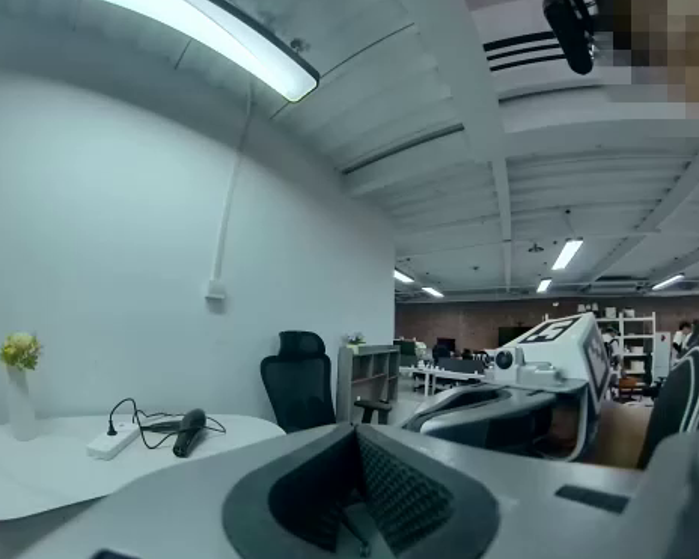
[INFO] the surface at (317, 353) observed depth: 1.40m
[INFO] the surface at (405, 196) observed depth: 2.55m
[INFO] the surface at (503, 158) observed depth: 1.48m
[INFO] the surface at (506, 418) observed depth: 0.11m
